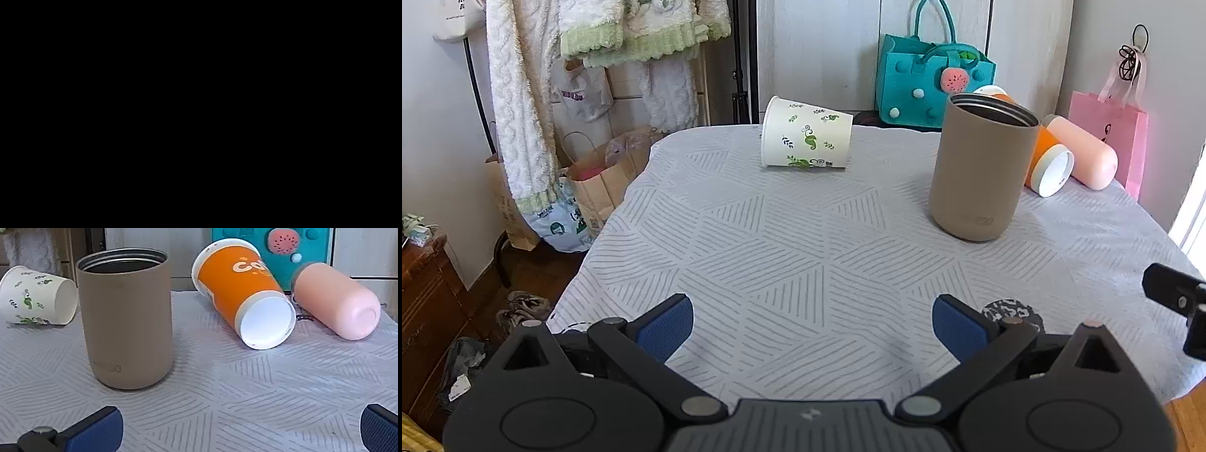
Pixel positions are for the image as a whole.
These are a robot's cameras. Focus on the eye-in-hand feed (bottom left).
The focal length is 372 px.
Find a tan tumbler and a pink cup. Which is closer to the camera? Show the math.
Tan tumbler: pixel (127, 317), depth ≈ 26.4 cm
Pink cup: pixel (336, 302), depth ≈ 38.1 cm
Depths: 26.4 < 38.1
Closer to the camera: tan tumbler
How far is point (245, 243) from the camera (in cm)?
44.7
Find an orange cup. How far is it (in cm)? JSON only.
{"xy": [243, 294], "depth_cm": 35.7}
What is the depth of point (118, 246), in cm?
106.9
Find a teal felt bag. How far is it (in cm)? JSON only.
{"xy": [271, 237], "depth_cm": 87.3}
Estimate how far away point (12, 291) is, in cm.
36.0
